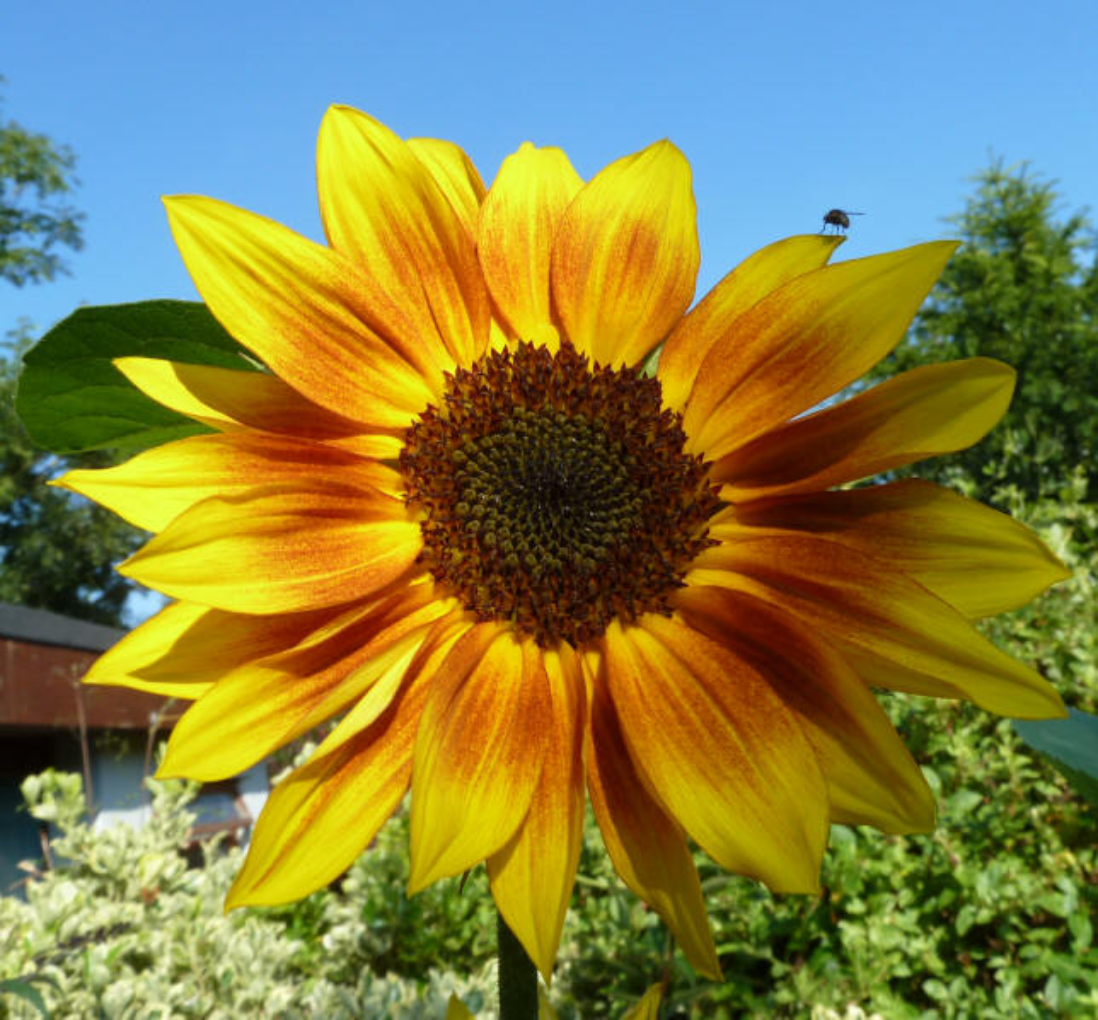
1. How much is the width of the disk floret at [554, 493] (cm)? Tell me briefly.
Something like 5.4cm.
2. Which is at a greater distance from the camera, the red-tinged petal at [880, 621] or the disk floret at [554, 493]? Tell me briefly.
The disk floret, I'd say.
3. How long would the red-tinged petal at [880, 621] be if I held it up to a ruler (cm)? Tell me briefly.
Probably 6.0cm.
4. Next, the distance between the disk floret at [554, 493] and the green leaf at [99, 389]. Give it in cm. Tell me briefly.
Roughly 8.4cm.
